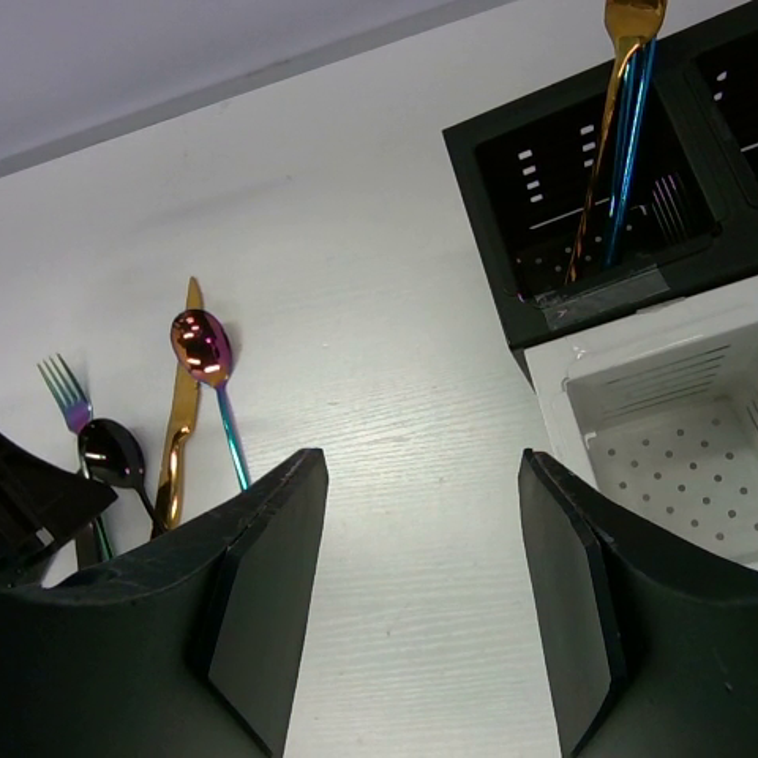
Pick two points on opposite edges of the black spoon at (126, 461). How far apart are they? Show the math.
Real size ≈ 3.2 cm
Edges: (109, 486), (138, 446)
Apparent size = √((138 - 109)² + (486 - 446)²) = 49 px
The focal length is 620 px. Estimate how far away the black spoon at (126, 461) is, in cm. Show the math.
Distance from the camera = focal length × real size / apparent size = 620 × 3.2 / 49 = 40.5 cm
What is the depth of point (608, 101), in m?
0.248
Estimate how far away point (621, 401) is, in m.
0.266
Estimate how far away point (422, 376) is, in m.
0.383
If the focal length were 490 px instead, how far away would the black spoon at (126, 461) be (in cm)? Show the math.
Distance from the camera = focal length × real size / apparent size = 490 × 3.2 / 49 = 32.0 cm
